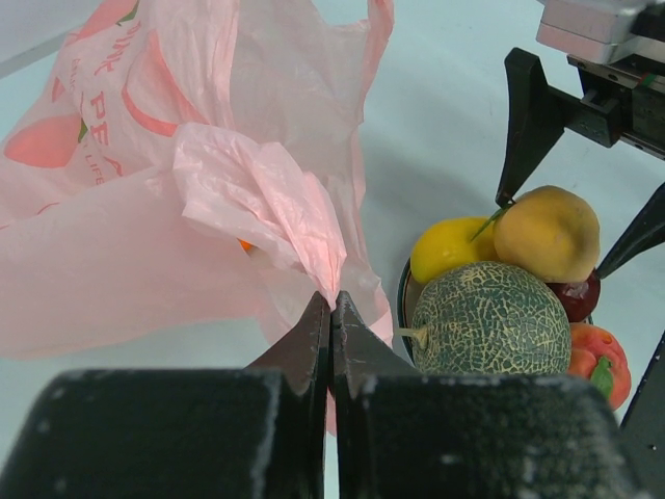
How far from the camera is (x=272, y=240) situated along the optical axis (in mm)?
138

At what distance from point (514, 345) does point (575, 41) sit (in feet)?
0.605

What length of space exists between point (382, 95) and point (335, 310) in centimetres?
43.4

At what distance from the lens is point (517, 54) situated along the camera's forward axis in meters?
0.258

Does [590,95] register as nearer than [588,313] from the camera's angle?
Yes

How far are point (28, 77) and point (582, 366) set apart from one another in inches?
23.87

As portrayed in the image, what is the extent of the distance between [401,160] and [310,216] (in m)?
0.349

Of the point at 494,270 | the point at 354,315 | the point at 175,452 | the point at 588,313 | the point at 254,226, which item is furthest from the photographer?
the point at 588,313

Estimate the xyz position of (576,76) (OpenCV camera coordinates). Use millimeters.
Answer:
(343, -252, 574)

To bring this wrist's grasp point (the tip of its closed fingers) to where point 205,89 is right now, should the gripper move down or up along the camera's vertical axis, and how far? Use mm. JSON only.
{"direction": "up", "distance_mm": 113}

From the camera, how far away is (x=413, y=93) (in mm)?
509

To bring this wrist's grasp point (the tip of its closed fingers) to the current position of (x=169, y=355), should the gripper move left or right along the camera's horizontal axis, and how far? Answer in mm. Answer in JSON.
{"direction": "left", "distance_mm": 144}

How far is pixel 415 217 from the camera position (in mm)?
444

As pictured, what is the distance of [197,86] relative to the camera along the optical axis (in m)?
0.237

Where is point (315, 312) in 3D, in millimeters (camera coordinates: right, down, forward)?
(-6, 18, 121)

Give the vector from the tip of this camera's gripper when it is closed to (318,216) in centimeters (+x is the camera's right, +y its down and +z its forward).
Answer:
(-0.4, -3.1, -0.5)

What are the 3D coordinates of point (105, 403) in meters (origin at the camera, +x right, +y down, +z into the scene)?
(-0.019, 0.012, 0.033)

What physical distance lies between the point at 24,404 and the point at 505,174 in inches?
16.74

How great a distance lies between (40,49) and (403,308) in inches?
19.26

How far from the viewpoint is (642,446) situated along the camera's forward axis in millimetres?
390

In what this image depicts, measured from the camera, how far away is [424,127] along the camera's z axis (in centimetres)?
49.2

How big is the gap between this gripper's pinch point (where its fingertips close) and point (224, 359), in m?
0.244

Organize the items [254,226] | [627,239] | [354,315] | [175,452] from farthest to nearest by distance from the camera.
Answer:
[627,239] > [254,226] > [354,315] > [175,452]

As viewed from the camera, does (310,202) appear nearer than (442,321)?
Yes

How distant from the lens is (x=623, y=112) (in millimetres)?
260

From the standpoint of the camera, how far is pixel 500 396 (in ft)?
0.110

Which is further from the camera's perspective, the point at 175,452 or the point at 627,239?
the point at 627,239
